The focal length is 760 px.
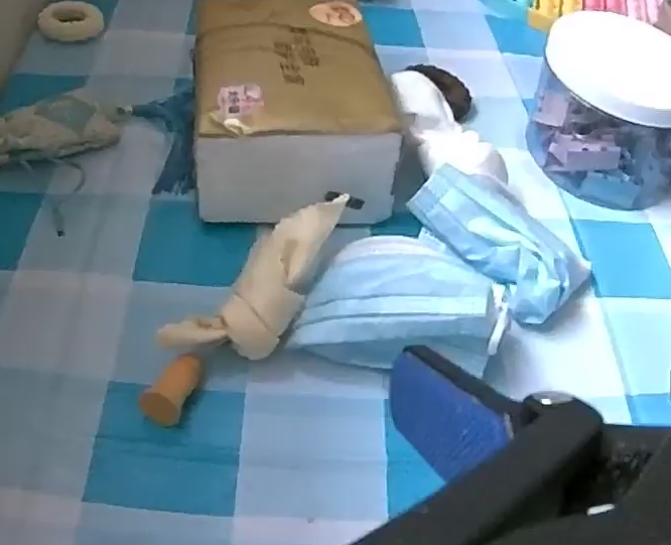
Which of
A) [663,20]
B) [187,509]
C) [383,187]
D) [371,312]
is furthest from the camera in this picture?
[663,20]

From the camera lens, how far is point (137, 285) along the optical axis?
0.324m

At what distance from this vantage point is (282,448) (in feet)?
0.915

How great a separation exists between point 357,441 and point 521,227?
0.388 ft

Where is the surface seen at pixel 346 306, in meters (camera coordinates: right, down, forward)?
(0.004, 0.013, 0.296)

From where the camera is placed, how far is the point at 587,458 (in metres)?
0.091

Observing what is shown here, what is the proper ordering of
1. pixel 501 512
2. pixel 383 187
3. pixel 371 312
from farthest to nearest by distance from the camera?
pixel 383 187 → pixel 371 312 → pixel 501 512

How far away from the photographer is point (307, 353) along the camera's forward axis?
1.021 ft

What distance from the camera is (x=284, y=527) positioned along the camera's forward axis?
25.6 centimetres

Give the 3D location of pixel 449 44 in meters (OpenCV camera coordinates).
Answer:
(0.083, -0.153, 0.500)

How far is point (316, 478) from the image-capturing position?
0.272 metres

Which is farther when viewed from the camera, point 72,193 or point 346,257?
point 72,193

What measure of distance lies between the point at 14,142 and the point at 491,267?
0.790ft

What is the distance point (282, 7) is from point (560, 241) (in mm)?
191

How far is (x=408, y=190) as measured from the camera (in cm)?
38.9

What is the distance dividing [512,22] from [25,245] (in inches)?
15.26

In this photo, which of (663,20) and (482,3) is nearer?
(663,20)

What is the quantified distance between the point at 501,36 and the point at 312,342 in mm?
321

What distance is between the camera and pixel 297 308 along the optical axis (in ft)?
0.999

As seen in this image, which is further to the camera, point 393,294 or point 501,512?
point 393,294

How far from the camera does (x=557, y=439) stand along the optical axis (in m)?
0.089

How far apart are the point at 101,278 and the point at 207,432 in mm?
93

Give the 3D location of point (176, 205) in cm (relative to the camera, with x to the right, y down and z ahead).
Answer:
(-7.8, -3.3, 36.2)
